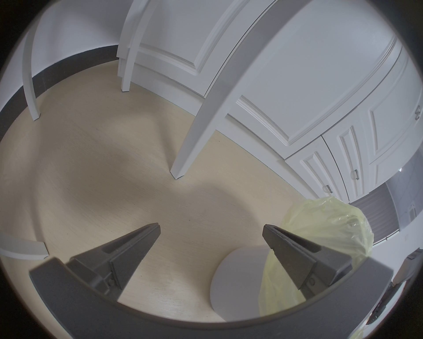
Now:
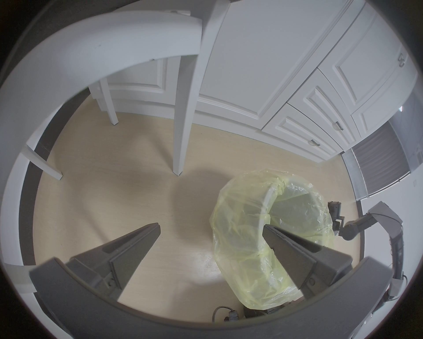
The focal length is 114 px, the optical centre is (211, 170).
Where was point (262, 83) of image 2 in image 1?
[307, 105]
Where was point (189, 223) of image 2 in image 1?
[171, 260]
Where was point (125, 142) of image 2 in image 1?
[124, 112]
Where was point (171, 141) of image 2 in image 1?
[182, 134]
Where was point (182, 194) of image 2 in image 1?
[173, 210]
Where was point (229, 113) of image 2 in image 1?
[259, 128]
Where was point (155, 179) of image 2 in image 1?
[140, 171]
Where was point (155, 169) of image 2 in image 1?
[146, 158]
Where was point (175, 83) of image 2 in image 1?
[215, 68]
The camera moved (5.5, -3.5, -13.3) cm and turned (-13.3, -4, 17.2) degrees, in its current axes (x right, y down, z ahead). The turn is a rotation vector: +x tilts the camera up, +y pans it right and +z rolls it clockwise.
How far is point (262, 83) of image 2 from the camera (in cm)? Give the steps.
Match in image 1: (307, 105)
Lens distortion: too large to triangulate
Depth by eye ≈ 31.0 cm
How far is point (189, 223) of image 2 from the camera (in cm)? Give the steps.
Match in image 1: (171, 260)
Lens distortion: too large to triangulate
Depth by eye ≈ 33.6 cm
